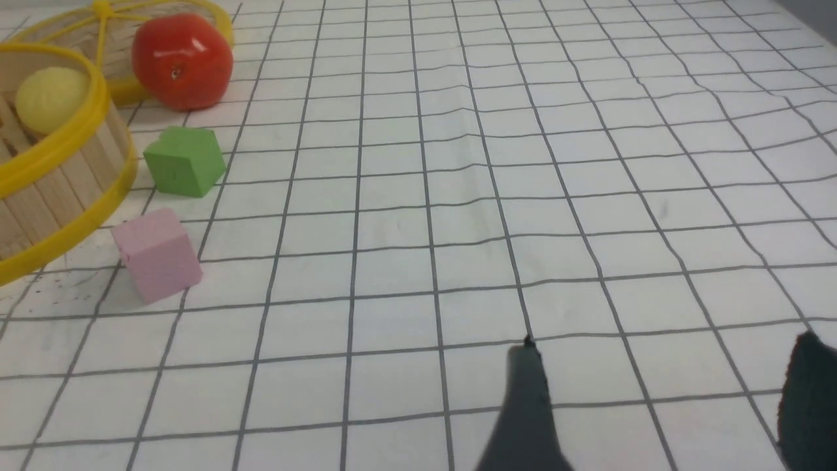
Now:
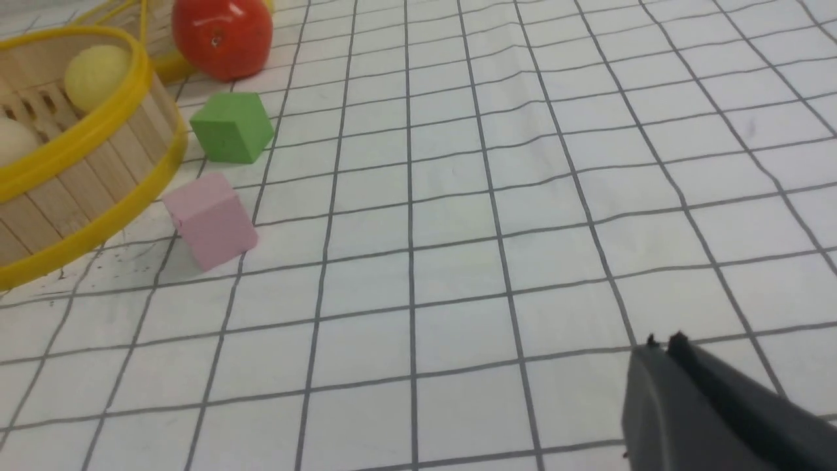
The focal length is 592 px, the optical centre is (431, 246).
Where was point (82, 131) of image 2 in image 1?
[34, 156]
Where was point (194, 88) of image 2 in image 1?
[148, 114]
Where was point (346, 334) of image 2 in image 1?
[283, 377]
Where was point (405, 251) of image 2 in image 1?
[347, 299]
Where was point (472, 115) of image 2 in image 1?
[419, 171]
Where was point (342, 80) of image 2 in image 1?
[298, 122]
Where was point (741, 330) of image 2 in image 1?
[640, 396]
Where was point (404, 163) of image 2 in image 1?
[352, 212]
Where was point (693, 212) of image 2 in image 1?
[608, 283]
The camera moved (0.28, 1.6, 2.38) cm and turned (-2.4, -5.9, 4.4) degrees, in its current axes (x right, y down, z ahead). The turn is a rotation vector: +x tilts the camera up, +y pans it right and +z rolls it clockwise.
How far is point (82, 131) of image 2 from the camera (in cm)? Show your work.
In image 1: (34, 156)
Lens distortion: small
Corrected for the turn = (34, 156) rotated by (2.4, 5.9, -4.4) degrees = (109, 164)
Shift in y = 164 - 131 = 33 px
Pixels from centre = 164 - 246 = -82 px
Depth = (focal length * move down - pixels from centre * move ahead) / shift = (592 * 1.6 - (-82) * 2.38) / 33 = (947.2 - (-195.16)) / 33 = 1142.36 / 33 = 34.6 cm
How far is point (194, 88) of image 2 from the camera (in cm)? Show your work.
In image 1: (148, 114)
Lens distortion: small
Corrected for the turn = (148, 114) rotated by (2.4, 5.9, -4.4) degrees = (208, 113)
Shift in y = 113 - 88 = 25 px
Pixels from centre = 113 - 246 = -133 px
Depth = (focal length * move down - pixels from centre * move ahead) / shift = (592 * 1.6 - (-133) * 2.38) / 25 = (947.2 - (-316.54)) / 25 = 1263.74 / 25 = 50.5 cm
